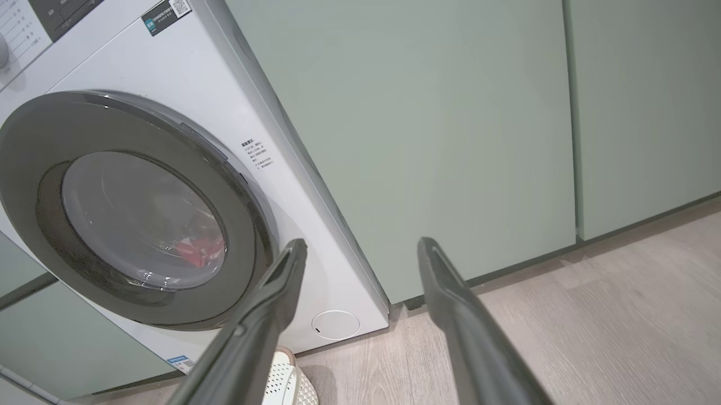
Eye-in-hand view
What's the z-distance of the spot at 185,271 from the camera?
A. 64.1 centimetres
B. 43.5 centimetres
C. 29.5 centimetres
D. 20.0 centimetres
A
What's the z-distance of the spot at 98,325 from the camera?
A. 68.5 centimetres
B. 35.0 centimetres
A
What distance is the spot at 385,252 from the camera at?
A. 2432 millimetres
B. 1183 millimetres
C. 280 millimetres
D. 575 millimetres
D
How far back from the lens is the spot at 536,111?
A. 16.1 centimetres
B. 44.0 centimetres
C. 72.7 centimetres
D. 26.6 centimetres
B
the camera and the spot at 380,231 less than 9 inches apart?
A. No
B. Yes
A
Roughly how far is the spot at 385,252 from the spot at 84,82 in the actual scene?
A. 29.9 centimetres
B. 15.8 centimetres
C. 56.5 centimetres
C
